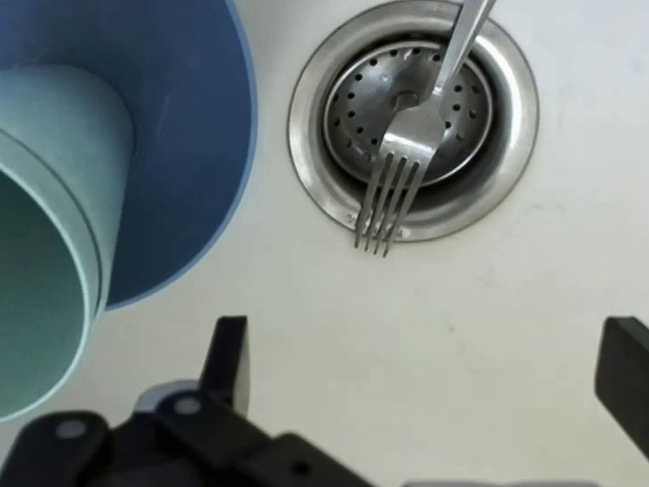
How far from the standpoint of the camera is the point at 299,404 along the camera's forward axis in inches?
14.59

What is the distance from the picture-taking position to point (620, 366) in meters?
0.152

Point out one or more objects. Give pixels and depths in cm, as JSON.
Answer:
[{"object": "blue bowl", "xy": [193, 153], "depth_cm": 26.9}, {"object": "fork", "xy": [415, 130], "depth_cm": 30.1}, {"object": "drain", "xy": [304, 127], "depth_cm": 30.2}]

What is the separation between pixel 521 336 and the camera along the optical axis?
1.126 feet

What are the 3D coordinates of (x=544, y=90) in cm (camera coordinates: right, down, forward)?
(9.5, -6.6, 28.7)

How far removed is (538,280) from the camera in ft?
1.077

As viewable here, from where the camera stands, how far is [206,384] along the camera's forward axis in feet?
0.403

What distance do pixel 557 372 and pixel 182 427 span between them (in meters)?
0.287

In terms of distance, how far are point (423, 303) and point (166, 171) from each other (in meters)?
0.147

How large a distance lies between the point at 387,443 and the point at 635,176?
196 millimetres

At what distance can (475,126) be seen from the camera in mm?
300

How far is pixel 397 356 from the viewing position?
354mm

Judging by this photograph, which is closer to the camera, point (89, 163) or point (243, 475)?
point (243, 475)

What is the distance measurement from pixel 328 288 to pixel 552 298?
11.3 cm

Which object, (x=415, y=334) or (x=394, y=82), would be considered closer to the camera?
(x=394, y=82)

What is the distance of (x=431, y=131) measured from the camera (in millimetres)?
301

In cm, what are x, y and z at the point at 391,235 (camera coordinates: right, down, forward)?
(3.3, -0.4, 32.0)

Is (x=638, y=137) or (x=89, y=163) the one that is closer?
(x=89, y=163)
